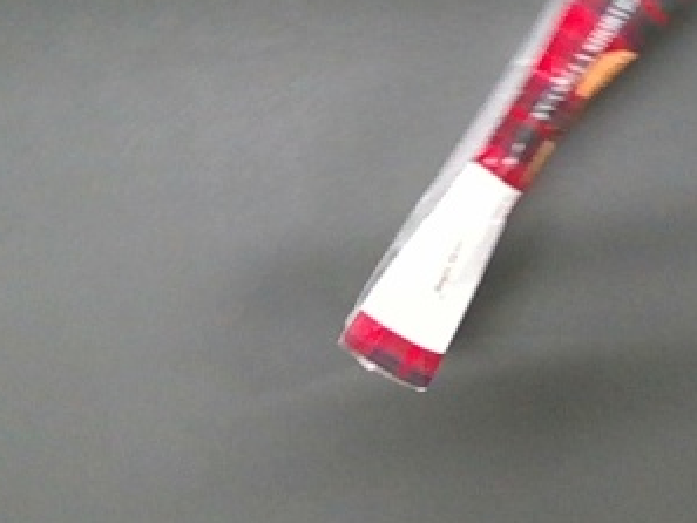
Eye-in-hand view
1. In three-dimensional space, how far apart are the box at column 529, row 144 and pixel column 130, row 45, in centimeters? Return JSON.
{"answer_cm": 21.4}
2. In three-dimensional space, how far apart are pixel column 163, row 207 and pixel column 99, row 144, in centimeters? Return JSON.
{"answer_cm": 4.3}
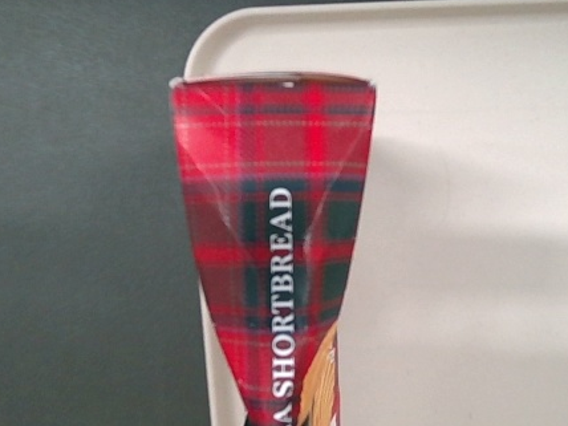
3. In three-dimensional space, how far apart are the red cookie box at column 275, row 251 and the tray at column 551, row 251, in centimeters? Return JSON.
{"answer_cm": 19.7}
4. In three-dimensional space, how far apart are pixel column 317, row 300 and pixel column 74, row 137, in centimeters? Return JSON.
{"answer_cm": 19.3}
